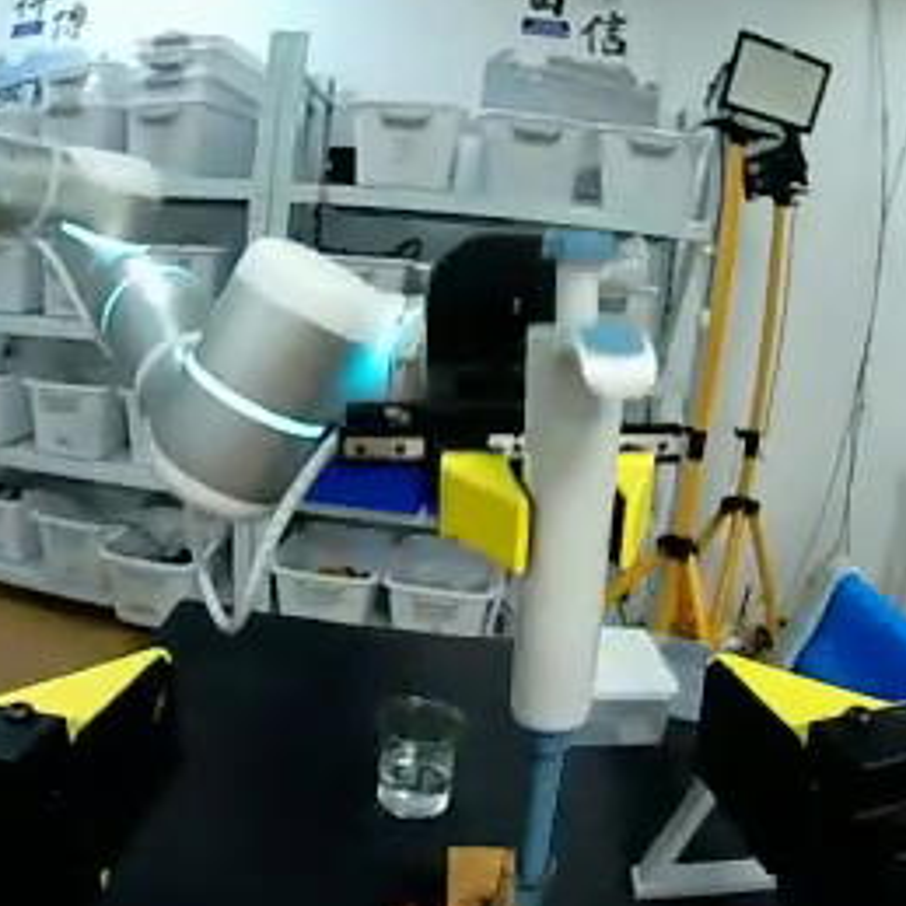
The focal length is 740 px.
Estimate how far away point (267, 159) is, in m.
1.84
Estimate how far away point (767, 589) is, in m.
2.10
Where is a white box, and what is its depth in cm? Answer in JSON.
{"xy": [404, 145], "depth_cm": 182.0}
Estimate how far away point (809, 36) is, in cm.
221.4
